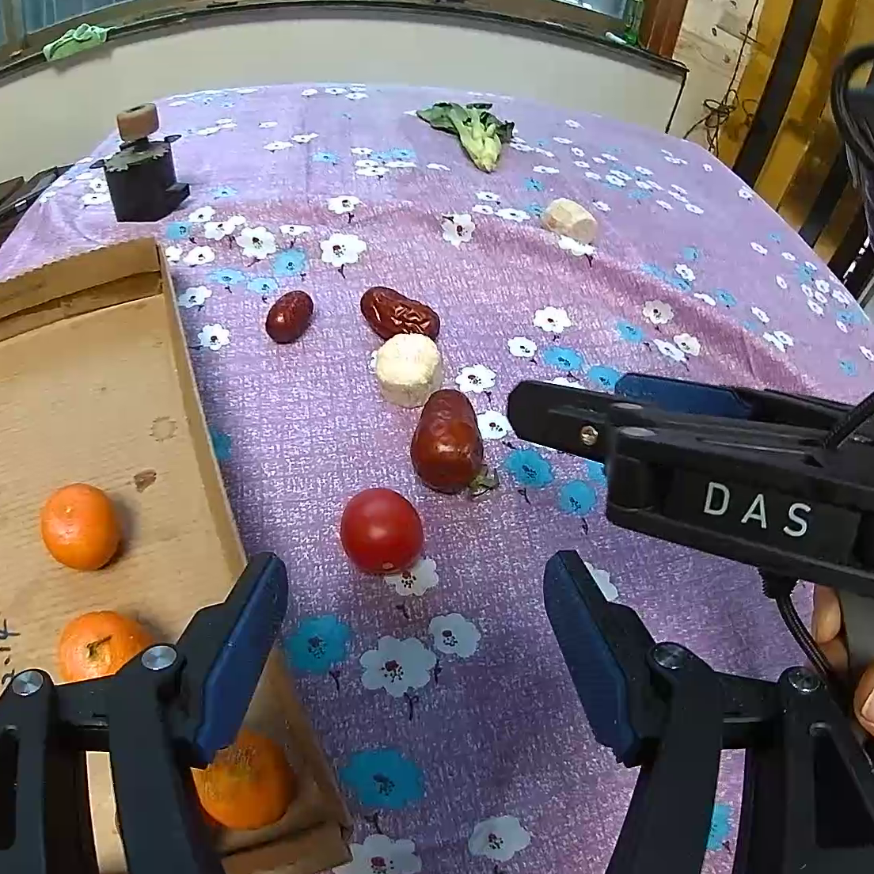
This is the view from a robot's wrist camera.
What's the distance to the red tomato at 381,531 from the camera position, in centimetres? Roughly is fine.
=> 17 centimetres
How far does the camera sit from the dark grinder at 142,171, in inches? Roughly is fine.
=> 11 inches
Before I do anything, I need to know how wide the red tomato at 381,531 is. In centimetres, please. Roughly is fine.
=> 3 centimetres
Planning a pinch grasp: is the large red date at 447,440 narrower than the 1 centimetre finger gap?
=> No
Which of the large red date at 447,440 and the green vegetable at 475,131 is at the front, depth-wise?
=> The large red date
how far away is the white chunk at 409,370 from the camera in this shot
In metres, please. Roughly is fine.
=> 0.21 metres
